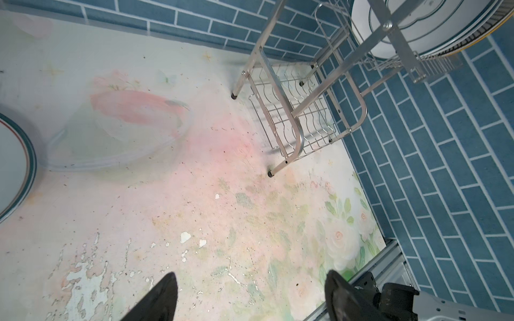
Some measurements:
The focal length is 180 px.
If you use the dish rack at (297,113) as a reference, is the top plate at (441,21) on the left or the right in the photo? right
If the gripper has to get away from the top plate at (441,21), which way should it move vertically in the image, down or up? down
